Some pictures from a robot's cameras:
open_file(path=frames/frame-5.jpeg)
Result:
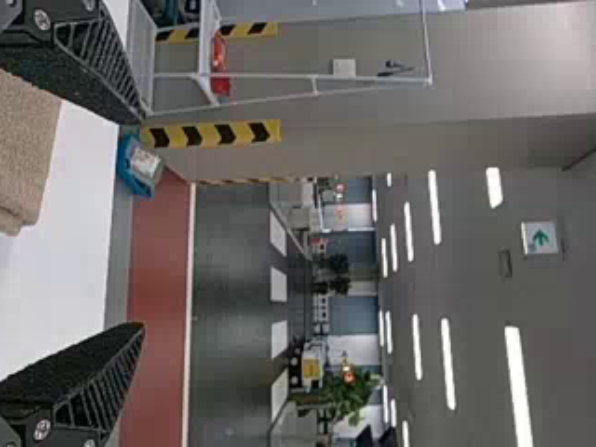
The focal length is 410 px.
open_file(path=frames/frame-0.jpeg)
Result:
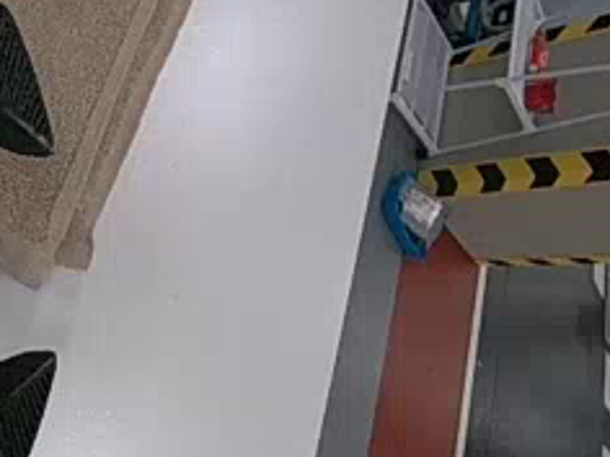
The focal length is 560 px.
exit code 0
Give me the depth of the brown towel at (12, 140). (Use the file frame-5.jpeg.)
I'd estimate 0.29 metres.
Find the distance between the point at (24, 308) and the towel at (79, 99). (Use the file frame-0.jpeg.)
It's about 0.10 metres.
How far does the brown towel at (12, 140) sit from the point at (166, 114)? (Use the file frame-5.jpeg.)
roughly 2.11 metres
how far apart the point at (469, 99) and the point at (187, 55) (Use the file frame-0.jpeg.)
My estimate is 2.32 metres.
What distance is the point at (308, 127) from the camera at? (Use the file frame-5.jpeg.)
Around 2.19 metres.
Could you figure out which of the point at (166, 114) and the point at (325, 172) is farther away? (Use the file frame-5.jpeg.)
It would be the point at (325, 172).
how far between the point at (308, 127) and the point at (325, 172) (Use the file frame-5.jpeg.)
I'd say 0.66 metres.
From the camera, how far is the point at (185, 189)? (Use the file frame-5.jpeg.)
I'd say 2.98 metres.
